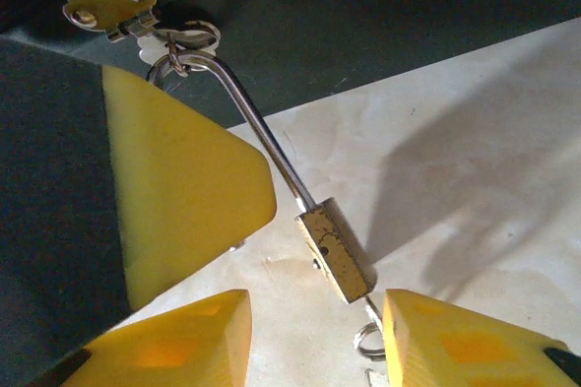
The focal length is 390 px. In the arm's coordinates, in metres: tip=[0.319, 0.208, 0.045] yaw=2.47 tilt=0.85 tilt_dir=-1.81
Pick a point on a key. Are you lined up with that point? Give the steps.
Key: pixel (373, 316)
Spot straight below the gripper: (317, 309)
Error right in the image ≈ 0.004 m
Error up in the image ≈ -0.005 m
Image right, in the arm's axes = (cos(yaw), sin(yaw)) = (cos(2.47), sin(2.47)) = (-0.783, 0.622)
Image up, in the arm's axes = (-sin(yaw), cos(yaw)) = (-0.622, -0.783)
Move = error right × image right + error up × image up = 0.004 × (-0.783, 0.622) + (-0.005) × (-0.622, -0.783) = (0.000, 0.006) m
Target = tip + move = (0.319, 0.208) + (0.000, 0.006) = (0.319, 0.214) m
Distance to move = √(0.000² + 0.006²) = 0.006 m
Lined up (within 0.02 m)? 0.006 < 0.02, so yes
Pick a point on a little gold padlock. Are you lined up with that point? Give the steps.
Little gold padlock: pixel (336, 250)
Spot straight below the gripper: (317, 309)
Error right in the image ≈ 0.004 m
Error up in the image ≈ 0.014 m
Image right, in the arm's axes = (cos(yaw), sin(yaw)) = (cos(2.47), sin(2.47)) = (-0.783, 0.622)
Image up, in the arm's axes = (-sin(yaw), cos(yaw)) = (-0.622, -0.783)
Move = error right × image right + error up × image up = 0.004 × (-0.783, 0.622) + 0.014 × (-0.622, -0.783) = (-0.012, -0.008) m
Target = tip + move = (0.319, 0.208) + (-0.012, -0.008) = (0.307, 0.200) m
Distance to move = √((-0.012)² + (-0.008)²) = 0.014 m
Lined up (within 0.02 m)? 0.014 < 0.02, so yes
